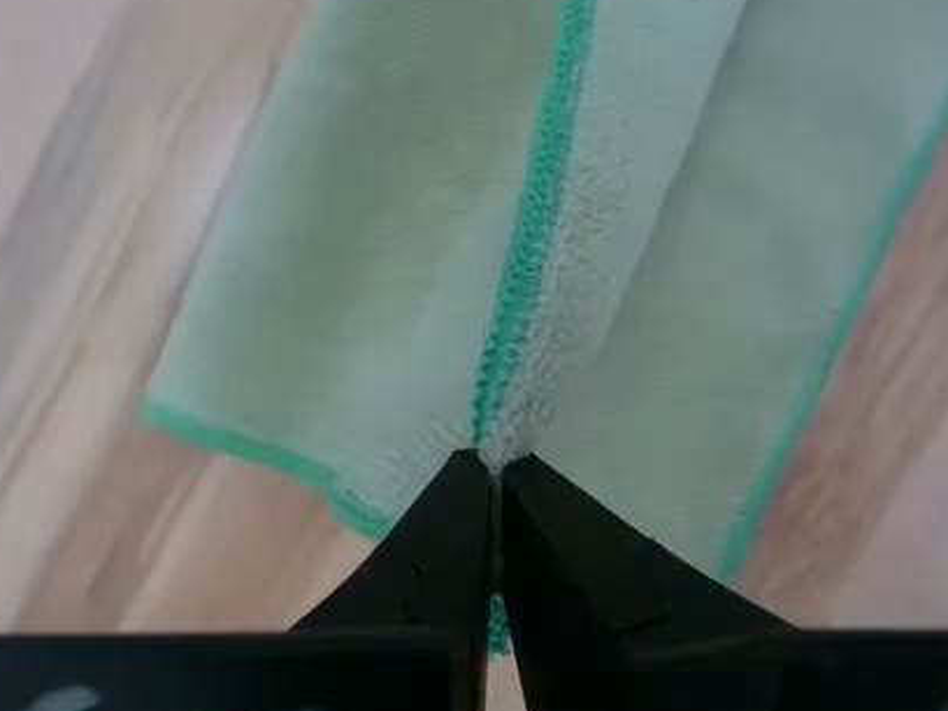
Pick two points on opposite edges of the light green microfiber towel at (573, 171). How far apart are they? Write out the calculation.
True size ≈ 17.7 cm
Endpoints: (297, 40), (858, 306)
Size in the image = √((858 − 297)² + (306 − 40)²) = 621 px
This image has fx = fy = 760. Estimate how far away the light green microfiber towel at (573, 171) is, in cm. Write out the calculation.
Distance from the camera = focal length × true size / size in the image = 760 × 17.7 / 621 = 21.7 cm
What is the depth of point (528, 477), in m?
0.093
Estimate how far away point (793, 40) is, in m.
0.211
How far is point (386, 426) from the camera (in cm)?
21.8
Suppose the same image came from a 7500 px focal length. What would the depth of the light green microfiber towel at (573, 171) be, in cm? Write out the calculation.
Distance from the camera = focal length × true size / size in the image = 7500 × 17.7 / 621 = 213.8 cm
